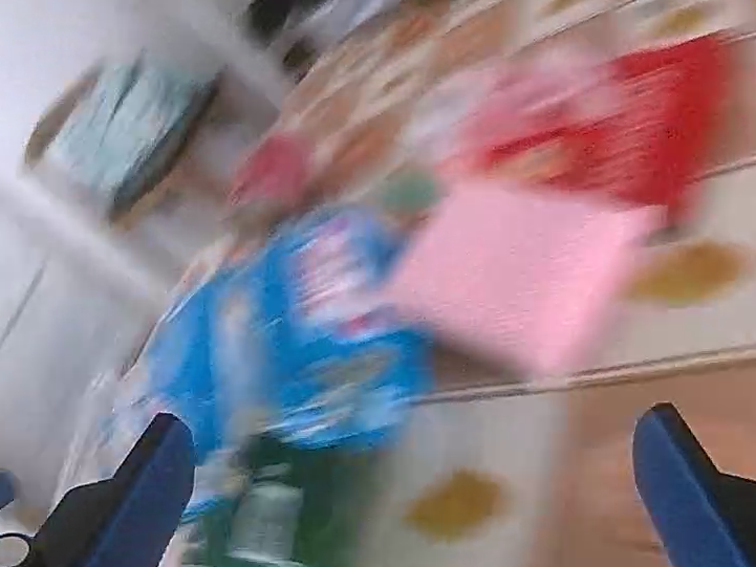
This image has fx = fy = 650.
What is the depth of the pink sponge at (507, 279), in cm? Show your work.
Physical span: about 8.1 cm
Endpoints: (468, 350), (556, 191)
Span in the image = sqrt((556 - 468)^2 + (350 - 191)^2) = 182 px
Distance from the camera = focal length * physical span / span in the image = 650 * 8.1 / 182 = 28.9 cm
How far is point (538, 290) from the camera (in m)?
0.258
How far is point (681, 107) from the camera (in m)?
0.305
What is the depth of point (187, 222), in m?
1.830
